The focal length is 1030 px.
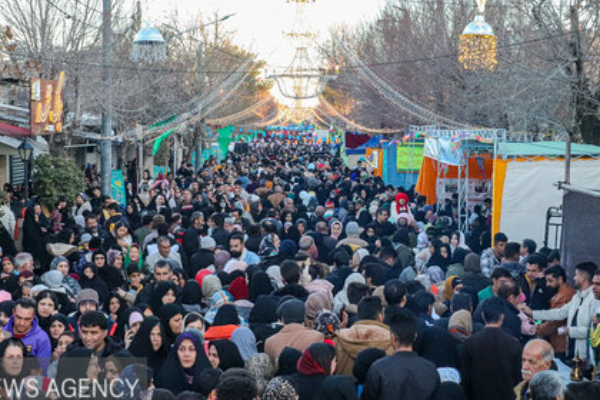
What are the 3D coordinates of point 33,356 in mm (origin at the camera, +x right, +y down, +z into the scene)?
(-2047, 1202, 7825)

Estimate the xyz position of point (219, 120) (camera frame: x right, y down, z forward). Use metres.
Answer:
(-3.87, -3.80, 49.33)

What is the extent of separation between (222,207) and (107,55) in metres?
4.87

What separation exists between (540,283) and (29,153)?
1175 centimetres

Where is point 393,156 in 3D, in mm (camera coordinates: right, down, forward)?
(3293, -1533, 36363)

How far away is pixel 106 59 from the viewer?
2280cm

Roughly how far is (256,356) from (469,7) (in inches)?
1391

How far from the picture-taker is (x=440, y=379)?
22.8 feet

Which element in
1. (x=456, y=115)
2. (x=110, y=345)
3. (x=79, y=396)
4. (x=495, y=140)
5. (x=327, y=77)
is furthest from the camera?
(x=327, y=77)

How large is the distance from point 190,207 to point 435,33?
24.8 m

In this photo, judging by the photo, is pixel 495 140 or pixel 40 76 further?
pixel 40 76

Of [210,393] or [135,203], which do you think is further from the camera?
[135,203]

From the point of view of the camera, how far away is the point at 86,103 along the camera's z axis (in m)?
28.3

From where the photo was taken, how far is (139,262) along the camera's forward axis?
13659 millimetres

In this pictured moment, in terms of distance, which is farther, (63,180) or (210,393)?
(63,180)

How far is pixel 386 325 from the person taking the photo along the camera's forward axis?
26.3ft

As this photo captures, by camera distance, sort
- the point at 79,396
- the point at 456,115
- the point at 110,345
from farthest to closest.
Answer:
the point at 456,115 → the point at 110,345 → the point at 79,396

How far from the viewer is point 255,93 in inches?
2956

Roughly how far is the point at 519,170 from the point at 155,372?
10824 mm

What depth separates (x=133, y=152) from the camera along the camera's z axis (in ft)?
118

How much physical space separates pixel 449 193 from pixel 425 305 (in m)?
16.4

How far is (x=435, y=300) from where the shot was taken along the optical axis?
9.96 meters

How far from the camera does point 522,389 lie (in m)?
6.99
